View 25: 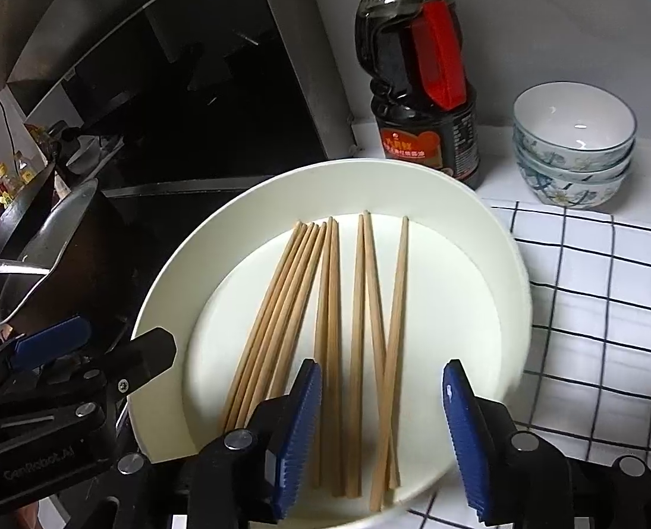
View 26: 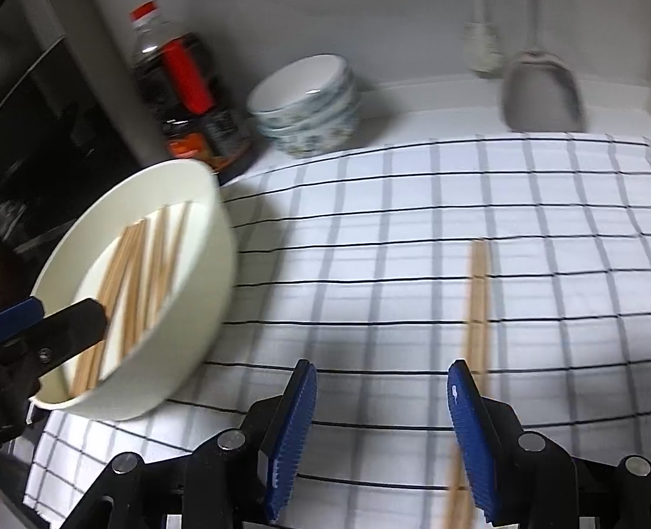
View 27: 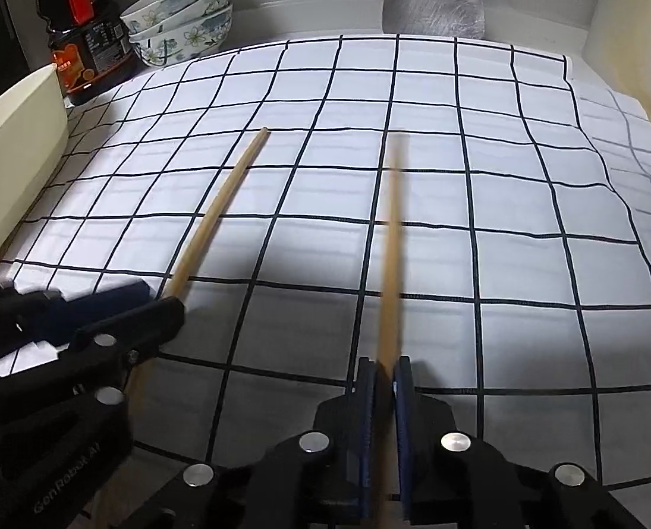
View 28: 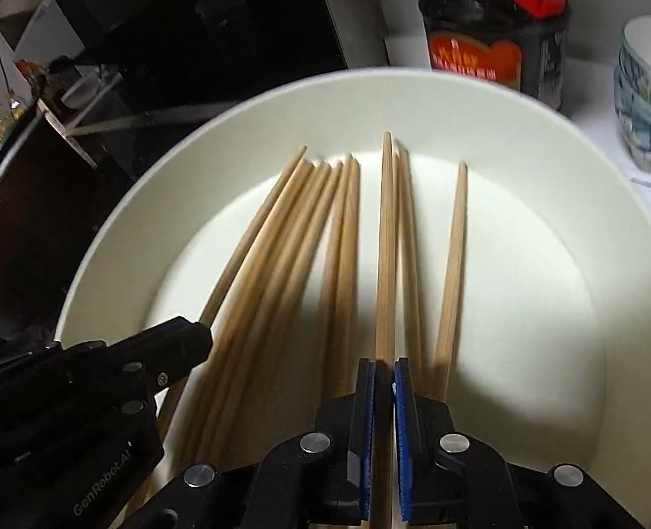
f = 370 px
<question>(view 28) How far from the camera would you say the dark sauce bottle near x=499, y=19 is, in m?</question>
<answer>0.158 metres or so.</answer>
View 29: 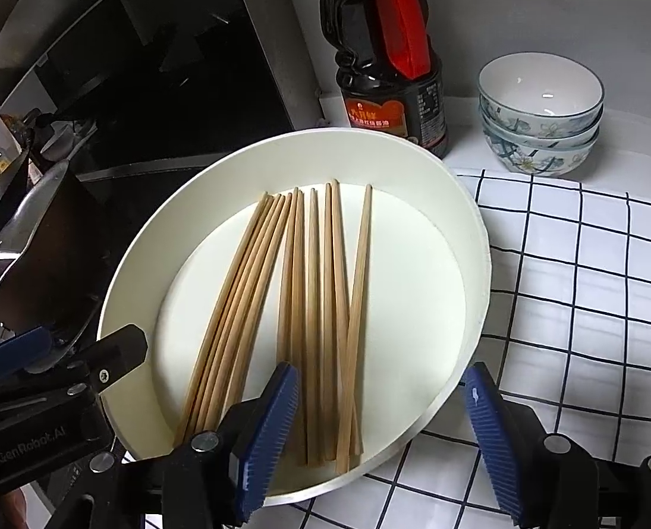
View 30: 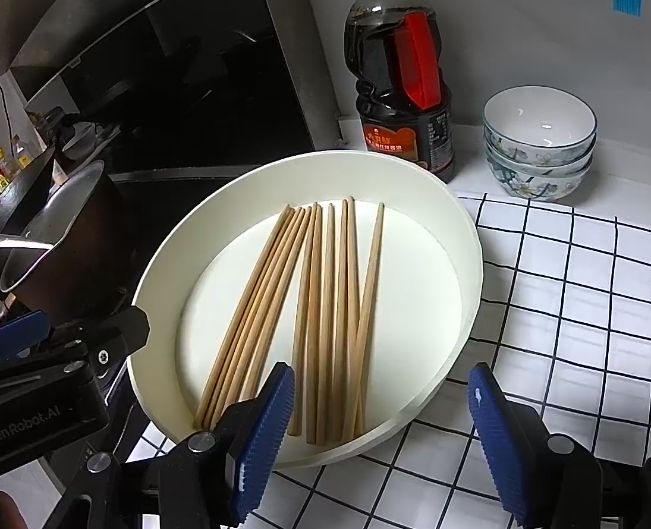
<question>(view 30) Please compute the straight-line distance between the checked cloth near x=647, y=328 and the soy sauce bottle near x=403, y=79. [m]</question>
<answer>Roughly 0.323 metres.</answer>
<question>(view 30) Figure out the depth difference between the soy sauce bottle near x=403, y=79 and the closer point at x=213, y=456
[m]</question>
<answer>Depth difference is 0.237 metres.</answer>
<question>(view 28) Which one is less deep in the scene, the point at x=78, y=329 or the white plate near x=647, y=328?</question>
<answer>The white plate near x=647, y=328 is the nearer one.</answer>
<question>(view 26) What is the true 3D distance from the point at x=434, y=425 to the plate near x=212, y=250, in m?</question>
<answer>Close to 0.207 metres.</answer>
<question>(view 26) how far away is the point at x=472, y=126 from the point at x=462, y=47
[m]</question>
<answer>My estimate is 0.104 metres.</answer>
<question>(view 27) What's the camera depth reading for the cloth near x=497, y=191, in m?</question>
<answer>About 0.173 metres.</answer>
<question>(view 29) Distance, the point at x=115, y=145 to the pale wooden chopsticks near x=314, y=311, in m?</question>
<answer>~0.559 metres</answer>
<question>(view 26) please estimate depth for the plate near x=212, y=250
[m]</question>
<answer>I'd say 0.282 metres.</answer>
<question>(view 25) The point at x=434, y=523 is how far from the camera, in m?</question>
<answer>Roughly 0.181 metres.</answer>
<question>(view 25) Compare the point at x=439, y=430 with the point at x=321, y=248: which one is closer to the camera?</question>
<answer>That's the point at x=439, y=430.</answer>
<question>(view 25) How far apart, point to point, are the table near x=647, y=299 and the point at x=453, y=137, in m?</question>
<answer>I'd say 0.224 metres.</answer>
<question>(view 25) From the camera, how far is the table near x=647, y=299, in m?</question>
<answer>0.212 metres from the camera.</answer>
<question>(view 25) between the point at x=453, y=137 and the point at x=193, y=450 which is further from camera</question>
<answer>The point at x=453, y=137, by depth.</answer>
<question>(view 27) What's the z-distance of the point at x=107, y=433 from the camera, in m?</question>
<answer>Its depth is about 0.072 metres.</answer>
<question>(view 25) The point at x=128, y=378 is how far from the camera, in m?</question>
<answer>Roughly 0.121 metres.</answer>
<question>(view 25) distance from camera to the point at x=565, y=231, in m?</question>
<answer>0.268 metres from the camera.</answer>
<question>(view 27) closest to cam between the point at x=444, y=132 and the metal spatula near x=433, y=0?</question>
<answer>The point at x=444, y=132 is nearer.</answer>
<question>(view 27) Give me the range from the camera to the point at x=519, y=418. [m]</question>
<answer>Estimated at 0.108 metres.</answer>
